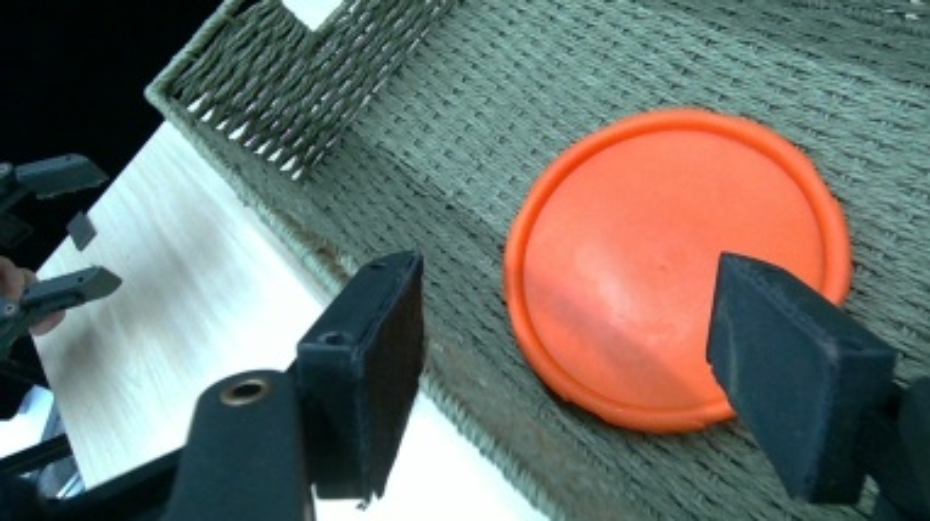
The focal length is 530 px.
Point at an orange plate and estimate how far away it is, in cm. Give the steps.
Position in the image: (682, 186)
Opposite edges: (549, 386), (785, 140)
Size in pixels = sqrt((785 - 549)**2 + (386 - 140)**2) = 341 px
Actual size ~ 15.1 cm
Depth = focal length * actual size / size in pixels = 530 * 15.1 / 341 = 23.5 cm
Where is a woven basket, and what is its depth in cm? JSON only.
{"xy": [381, 125], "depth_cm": 37.0}
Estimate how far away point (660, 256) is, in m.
0.242
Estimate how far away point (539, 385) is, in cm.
25.9
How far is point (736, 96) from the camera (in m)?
0.274
